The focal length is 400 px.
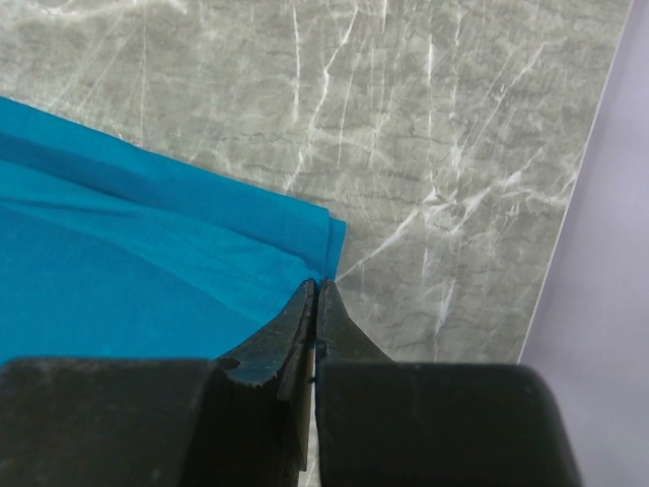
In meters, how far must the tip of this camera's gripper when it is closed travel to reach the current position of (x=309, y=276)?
0.055

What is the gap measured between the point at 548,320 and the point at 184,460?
0.260 metres

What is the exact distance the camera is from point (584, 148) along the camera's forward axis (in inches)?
9.47

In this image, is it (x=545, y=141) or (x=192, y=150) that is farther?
(x=545, y=141)

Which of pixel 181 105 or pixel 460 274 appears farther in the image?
pixel 460 274

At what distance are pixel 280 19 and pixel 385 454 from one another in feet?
0.703

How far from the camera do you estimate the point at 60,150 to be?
179 millimetres

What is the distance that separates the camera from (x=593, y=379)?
0.214 metres

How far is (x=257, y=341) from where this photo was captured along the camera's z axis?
0.294 ft

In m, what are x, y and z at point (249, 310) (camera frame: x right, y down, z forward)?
(-0.042, 0.035, 0.203)

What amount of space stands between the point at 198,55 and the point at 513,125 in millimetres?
176

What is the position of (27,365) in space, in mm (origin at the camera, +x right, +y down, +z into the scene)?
(-26, 11, 34)

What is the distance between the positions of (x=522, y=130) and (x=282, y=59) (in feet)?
0.467

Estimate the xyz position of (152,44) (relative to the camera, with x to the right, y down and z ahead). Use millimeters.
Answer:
(-86, -94, 188)

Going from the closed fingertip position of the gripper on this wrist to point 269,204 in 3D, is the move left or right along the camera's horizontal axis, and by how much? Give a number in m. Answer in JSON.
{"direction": "left", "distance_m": 0.026}

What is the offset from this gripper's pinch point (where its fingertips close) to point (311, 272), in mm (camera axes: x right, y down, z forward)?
(-5, -3, 55)

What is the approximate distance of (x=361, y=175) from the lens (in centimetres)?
21.4

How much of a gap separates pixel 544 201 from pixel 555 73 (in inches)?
2.96

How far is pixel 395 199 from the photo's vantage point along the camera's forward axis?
0.218 m

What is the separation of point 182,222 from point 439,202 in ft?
0.450

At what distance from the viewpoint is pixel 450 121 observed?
22.2cm

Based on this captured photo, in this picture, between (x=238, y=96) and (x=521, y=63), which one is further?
(x=521, y=63)

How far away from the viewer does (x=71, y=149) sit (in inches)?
7.09

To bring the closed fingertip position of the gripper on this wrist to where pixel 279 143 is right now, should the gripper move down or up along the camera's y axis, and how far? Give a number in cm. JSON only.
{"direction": "up", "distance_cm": 6.8}

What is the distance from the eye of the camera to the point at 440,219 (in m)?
0.225
